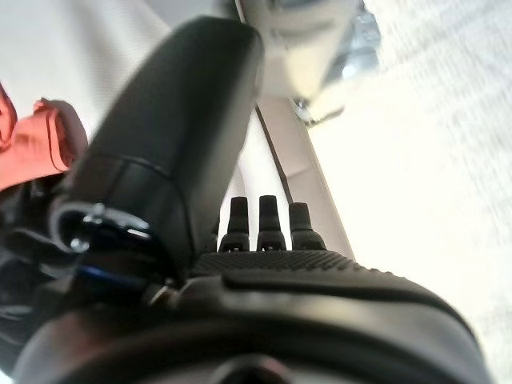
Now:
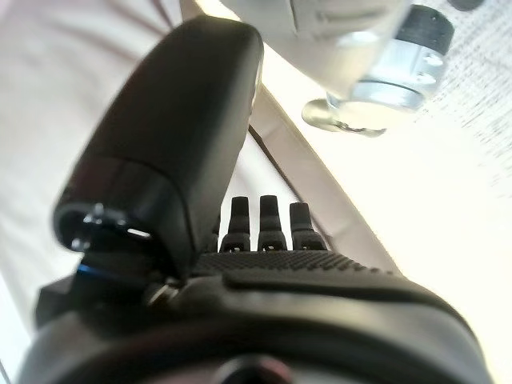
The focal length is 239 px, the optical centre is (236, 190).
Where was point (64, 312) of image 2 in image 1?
on the gripper
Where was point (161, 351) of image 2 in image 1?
on the gripper
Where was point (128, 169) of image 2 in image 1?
on the gripper
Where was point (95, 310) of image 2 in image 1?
on the gripper
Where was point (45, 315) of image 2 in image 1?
on the gripper
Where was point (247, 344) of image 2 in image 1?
on the gripper
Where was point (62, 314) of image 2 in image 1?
on the gripper
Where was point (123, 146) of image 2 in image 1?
on the gripper
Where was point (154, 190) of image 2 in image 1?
on the gripper
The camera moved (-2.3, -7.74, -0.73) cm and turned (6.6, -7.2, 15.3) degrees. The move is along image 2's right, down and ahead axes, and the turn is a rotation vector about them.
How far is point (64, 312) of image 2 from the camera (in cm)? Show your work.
Same point in image 1: it moves with the camera, so can't triangulate
Depth by eye ≈ 5.3 cm
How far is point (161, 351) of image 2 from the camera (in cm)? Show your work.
Same point in image 1: it moves with the camera, so can't triangulate
Depth by eye ≈ 4.6 cm
